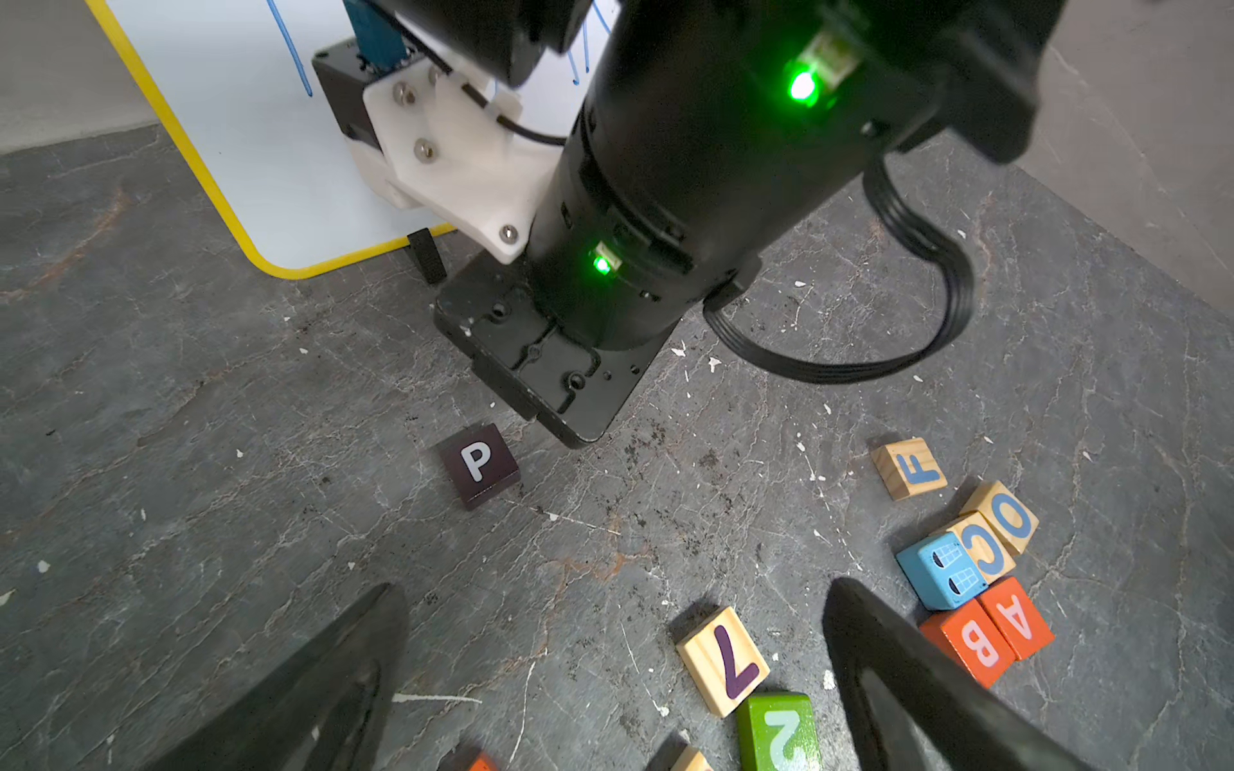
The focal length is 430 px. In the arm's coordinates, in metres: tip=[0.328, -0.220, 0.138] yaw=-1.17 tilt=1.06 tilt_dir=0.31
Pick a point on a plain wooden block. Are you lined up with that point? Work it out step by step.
Plain wooden block: pixel (1013, 523)
Going straight down, the gripper lands at: (574, 643)
Gap right in the picture: about 0.254 m
Gap up in the picture: about 0.056 m
Picture right, in the arm's axes = (cos(yaw), sin(yaw)) = (cos(-1.17), sin(-1.17)) = (0.390, -0.921)
Picture up, in the arm's axes = (-sin(yaw), cos(yaw)) = (0.921, 0.390)
Move = gap right * picture right + gap up * picture up = 0.254 * (0.390, -0.921) + 0.056 * (0.921, 0.390) = (0.151, -0.212) m
Target = tip + move = (0.328, -0.220) + (0.151, -0.212) = (0.479, -0.432) m
Distance to move = sqrt(0.151^2 + (-0.212)^2) = 0.260 m
Lined up (within 0.02 m)? 0.260 >= 0.02, so no
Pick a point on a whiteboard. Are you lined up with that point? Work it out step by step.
Whiteboard: pixel (225, 76)
Going straight down, the gripper lands at: (574, 643)
Gap right in the picture: about -0.174 m
Gap up in the picture: about 0.197 m
Picture right, in the arm's axes = (cos(yaw), sin(yaw)) = (cos(-1.17), sin(-1.17)) = (0.390, -0.921)
Picture up, in the arm's axes = (-sin(yaw), cos(yaw)) = (0.921, 0.390)
Move = gap right * picture right + gap up * picture up = -0.174 * (0.390, -0.921) + 0.197 * (0.921, 0.390) = (0.114, 0.237) m
Target = tip + move = (0.328, -0.220) + (0.114, 0.237) = (0.442, 0.017) m
Distance to move = sqrt(0.114^2 + 0.237^2) = 0.263 m
Lined up (within 0.02 m)? 0.263 >= 0.02, so no
